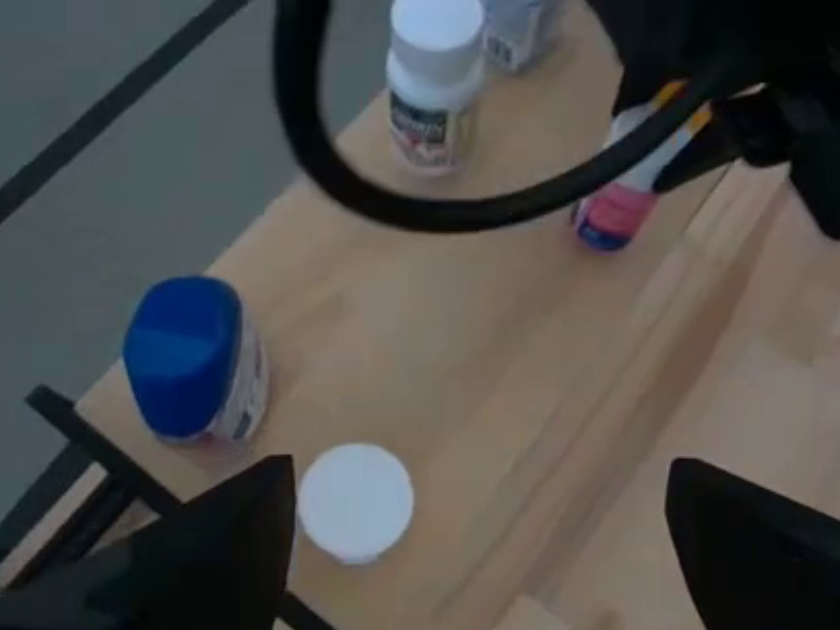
- From the fingertips, how would one move along the gripper's axes to arrive at the white bottle at 436,60, in inches?
= 0.4 left / 3.5 up / 9.7 forward
